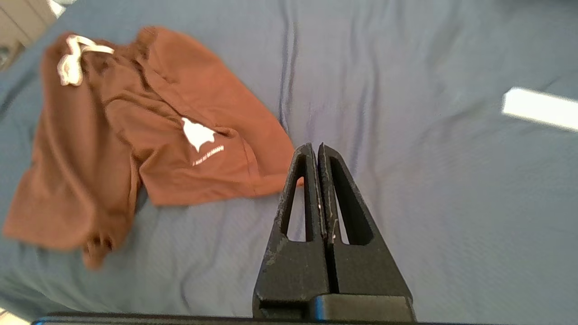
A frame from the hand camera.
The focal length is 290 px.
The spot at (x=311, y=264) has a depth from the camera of 3.0in.
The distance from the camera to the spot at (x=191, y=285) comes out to 16.2in.
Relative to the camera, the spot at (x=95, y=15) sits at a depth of 28.3in.
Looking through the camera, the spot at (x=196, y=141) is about 18.8in away.
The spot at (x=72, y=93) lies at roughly 21.1in from the camera.
